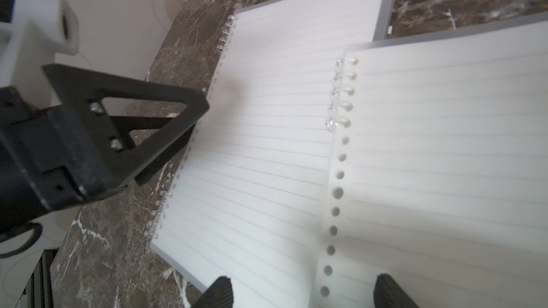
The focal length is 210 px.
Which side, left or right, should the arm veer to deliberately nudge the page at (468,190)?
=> right
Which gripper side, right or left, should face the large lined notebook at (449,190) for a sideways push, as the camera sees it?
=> right
